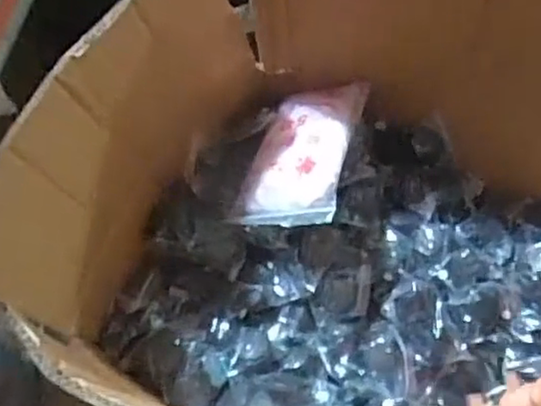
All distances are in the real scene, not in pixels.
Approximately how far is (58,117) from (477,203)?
0.488 meters

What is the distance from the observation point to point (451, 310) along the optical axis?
0.736m

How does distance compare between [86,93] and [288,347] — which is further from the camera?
[288,347]

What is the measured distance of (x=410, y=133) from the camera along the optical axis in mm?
792

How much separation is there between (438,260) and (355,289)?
10.9 cm

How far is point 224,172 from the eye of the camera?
79.0 centimetres

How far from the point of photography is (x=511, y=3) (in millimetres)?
591

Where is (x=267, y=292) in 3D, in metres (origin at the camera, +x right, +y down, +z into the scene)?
(-0.001, 0.099, 0.735)

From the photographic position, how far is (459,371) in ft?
2.424

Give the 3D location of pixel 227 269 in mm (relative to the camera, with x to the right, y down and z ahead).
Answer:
(-45, 76, 757)

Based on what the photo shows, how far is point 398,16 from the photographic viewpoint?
645 millimetres

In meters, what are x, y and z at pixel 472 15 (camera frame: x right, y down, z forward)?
(0.197, -0.183, 0.614)

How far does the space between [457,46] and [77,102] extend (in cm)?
36.9

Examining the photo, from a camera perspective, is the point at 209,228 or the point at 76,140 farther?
the point at 209,228

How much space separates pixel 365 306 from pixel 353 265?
0.052 meters

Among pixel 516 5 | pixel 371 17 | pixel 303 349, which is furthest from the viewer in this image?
pixel 303 349

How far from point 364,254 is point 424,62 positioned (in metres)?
0.231

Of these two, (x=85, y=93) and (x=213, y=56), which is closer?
(x=85, y=93)

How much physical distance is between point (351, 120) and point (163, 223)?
0.232m

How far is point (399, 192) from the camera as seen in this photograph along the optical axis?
2.538 feet

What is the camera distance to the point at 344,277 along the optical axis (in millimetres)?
737

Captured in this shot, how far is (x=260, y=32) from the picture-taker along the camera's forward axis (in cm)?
72.0

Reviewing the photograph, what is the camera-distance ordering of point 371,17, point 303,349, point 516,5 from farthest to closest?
point 303,349 → point 371,17 → point 516,5
